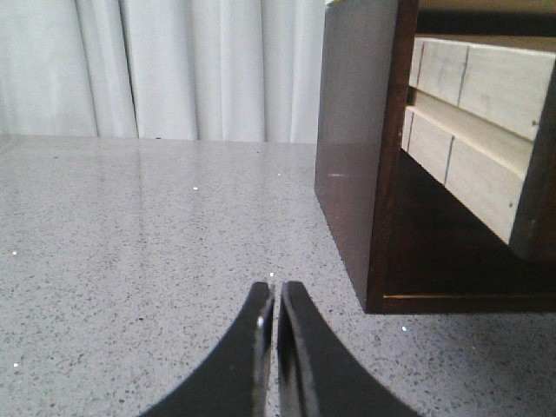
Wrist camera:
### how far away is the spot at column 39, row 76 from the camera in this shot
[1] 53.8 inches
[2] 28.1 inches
2

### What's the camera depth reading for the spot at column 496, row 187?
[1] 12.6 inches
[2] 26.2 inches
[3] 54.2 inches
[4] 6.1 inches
4

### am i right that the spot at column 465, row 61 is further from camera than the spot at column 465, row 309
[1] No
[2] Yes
1

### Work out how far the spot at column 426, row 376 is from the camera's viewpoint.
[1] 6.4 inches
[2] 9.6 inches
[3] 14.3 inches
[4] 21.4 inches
2

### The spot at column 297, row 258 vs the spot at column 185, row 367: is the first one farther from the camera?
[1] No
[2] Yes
2

